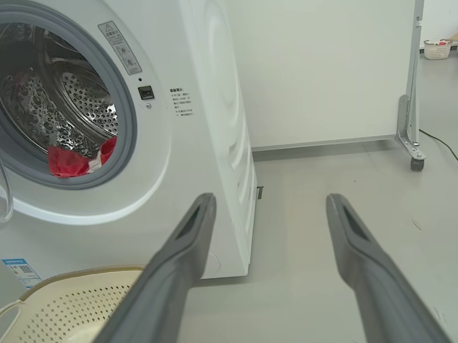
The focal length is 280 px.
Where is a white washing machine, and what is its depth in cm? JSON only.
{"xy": [26, 51], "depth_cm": 50.2}
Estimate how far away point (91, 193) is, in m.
0.525
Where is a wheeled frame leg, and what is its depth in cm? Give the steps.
Position in the image: (404, 102)
Edge pixels: (398, 103), (417, 171)
Span in pixels = sqrt((417 - 398)^2 + (171 - 103)^2) = 71 px
Physical span: about 24.1 cm
Distance = focal length * physical span / span in pixels = 280 * 24.1 / 71 = 95.0 cm
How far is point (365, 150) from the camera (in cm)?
111.3
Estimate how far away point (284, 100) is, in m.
0.974
